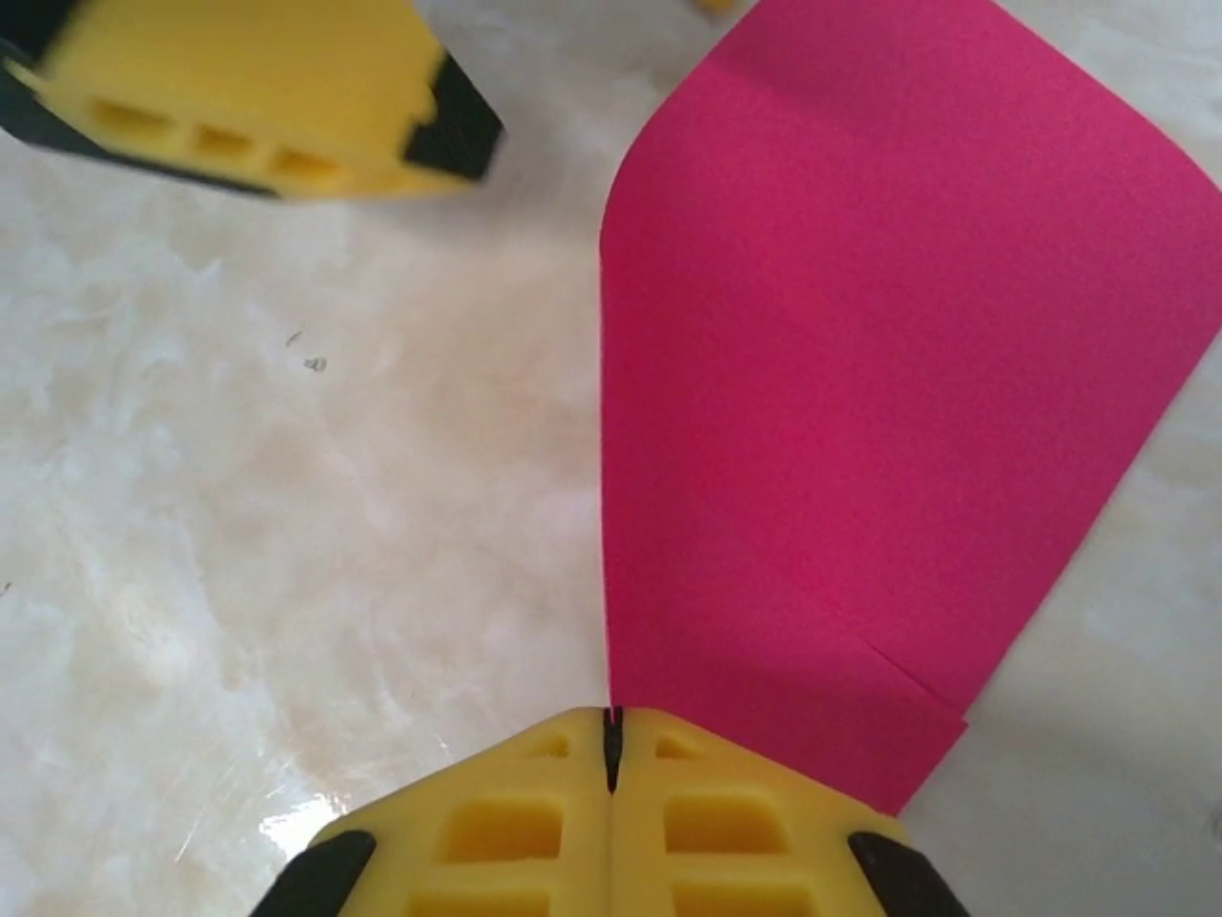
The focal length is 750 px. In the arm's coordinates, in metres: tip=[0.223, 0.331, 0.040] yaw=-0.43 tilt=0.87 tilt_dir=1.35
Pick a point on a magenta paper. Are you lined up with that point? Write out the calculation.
Magenta paper: at (898, 383)
Going straight down, the gripper lands at: (660, 757)
Error right in the image ~ 0.045 m
Error up in the image ~ 0.061 m
Image right, in the arm's axes = (cos(yaw), sin(yaw)) = (cos(-0.43), sin(-0.43)) = (0.909, -0.417)
Image up, in the arm's axes = (-sin(yaw), cos(yaw)) = (0.417, 0.909)
Move = error right * image right + error up * image up = 0.045 * (0.909, -0.417) + 0.061 * (0.417, 0.909) = (0.066, 0.037) m
New position = tip + move = (0.223, 0.331) + (0.066, 0.037) = (0.289, 0.368) m
Length of the move = sqrt(0.066**2 + 0.037**2) = 0.076 m
Lined up (within 0.02 m)? 0.076 >= 0.02, so no
